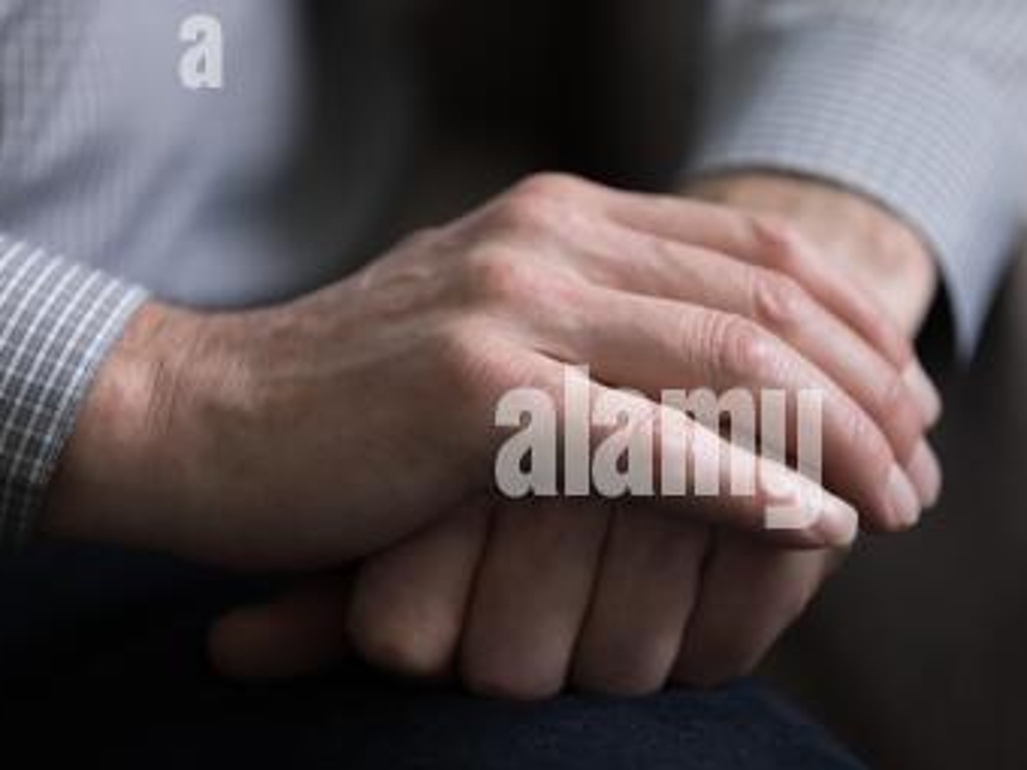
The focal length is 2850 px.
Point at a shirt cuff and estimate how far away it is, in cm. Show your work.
Pixel: (880, 140)
Opposite edges: (726, 46), (1019, 224)
Size in the image = √((1019 − 726)² + (224 − 46)²) = 343 px
Actual size ≈ 10.0 cm
Distance = focal length × actual size ÷ size in the image = 2850 × 10.0 ÷ 343 = 83.1 cm
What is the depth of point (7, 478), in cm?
70.5
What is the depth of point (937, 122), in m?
0.829
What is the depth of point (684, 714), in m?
0.718
